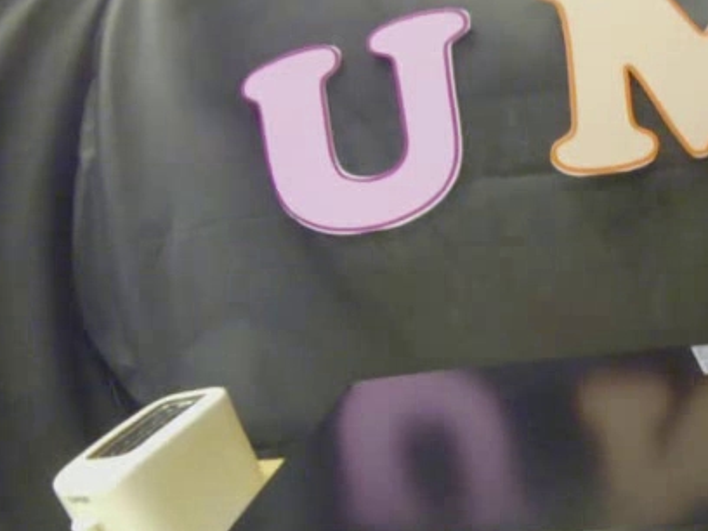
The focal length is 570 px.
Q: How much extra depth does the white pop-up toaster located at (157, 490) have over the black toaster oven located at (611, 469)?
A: 26.1 cm.
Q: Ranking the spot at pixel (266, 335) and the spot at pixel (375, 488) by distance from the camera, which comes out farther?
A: The spot at pixel (266, 335).
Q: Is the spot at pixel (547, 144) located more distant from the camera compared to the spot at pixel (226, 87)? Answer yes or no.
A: No.
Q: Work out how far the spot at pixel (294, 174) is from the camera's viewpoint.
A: 71.2 cm.
